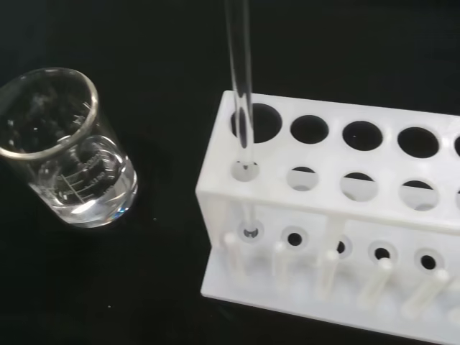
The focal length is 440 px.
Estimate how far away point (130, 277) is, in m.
0.298
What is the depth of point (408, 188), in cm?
31.3
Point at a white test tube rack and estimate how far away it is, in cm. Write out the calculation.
Pixel: (320, 276)
Opposite edges: (322, 320), (345, 104)
Size in the image = √((345 - 322)² + (320 - 104)²) = 217 px
Real size ≈ 13.2 cm
Distance = focal length · real size / size in the image = 440 · 13.2 / 217 = 26.8 cm
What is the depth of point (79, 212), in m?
0.295
